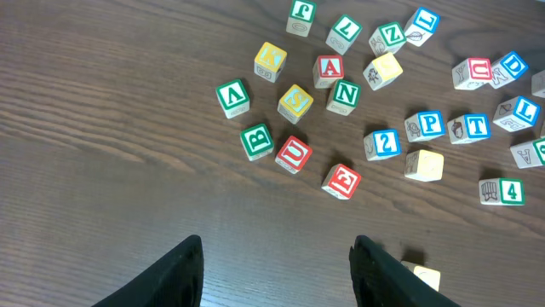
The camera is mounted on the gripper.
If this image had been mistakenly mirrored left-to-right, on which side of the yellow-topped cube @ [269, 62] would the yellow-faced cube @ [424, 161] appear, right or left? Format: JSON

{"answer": "left"}

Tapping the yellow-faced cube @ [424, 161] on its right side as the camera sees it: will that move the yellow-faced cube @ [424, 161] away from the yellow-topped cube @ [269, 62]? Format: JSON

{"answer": "no"}

